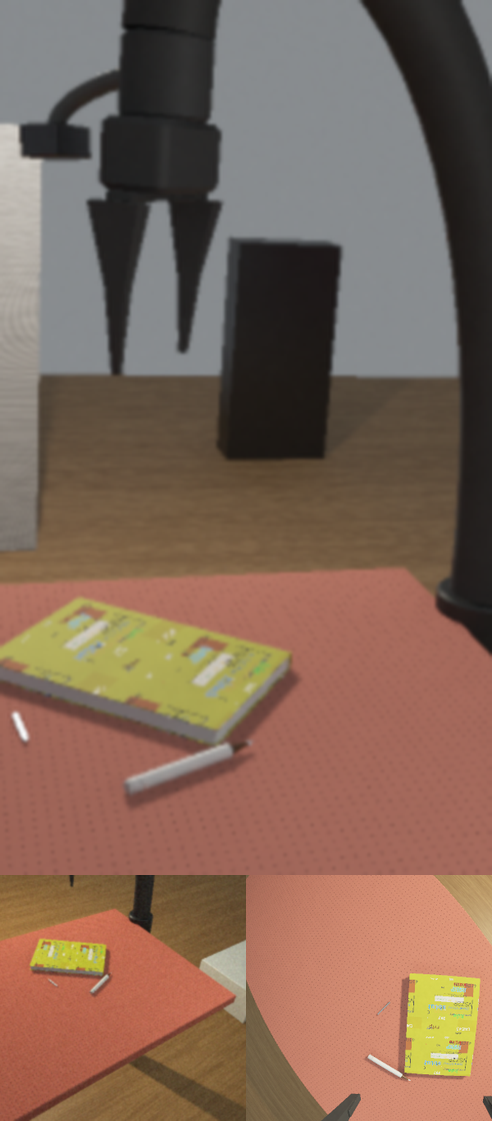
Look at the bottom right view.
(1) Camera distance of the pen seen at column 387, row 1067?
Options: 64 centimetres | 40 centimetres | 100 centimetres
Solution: 40 centimetres
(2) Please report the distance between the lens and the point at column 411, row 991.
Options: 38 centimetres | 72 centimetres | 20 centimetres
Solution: 38 centimetres
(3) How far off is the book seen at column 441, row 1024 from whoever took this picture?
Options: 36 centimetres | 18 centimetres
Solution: 36 centimetres
